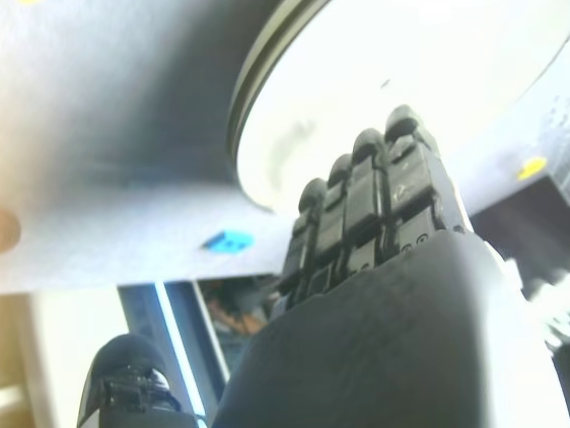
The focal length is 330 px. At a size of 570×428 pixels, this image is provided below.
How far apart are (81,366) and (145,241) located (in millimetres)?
354

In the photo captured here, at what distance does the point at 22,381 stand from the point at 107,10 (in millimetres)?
634

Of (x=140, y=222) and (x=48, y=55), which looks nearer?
(x=48, y=55)

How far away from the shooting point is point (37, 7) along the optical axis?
4.20 inches

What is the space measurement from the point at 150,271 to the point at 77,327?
298 mm

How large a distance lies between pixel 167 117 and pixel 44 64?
5.1 cm

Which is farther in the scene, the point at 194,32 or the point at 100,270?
the point at 100,270

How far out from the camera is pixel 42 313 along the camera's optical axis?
508 millimetres

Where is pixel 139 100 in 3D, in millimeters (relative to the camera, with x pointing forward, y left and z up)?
(151, 61, 47)

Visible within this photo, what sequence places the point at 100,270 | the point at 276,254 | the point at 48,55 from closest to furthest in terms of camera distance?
1. the point at 48,55
2. the point at 100,270
3. the point at 276,254

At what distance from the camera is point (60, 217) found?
0.637 feet

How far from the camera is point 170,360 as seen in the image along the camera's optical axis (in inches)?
20.86

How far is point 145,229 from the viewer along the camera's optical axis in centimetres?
24.5

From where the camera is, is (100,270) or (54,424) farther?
(54,424)

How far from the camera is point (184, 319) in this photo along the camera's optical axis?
596mm

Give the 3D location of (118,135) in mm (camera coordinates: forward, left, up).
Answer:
(162, 75, 35)

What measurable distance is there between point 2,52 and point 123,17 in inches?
1.50

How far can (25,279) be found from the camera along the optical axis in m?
0.231

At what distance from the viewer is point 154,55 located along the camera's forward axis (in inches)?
5.35

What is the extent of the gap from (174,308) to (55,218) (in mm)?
441

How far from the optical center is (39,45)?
11.5 cm

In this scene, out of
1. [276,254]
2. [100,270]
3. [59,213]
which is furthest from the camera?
[276,254]

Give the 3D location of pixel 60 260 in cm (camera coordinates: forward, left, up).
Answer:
(23.1, 14.8, -3.1)
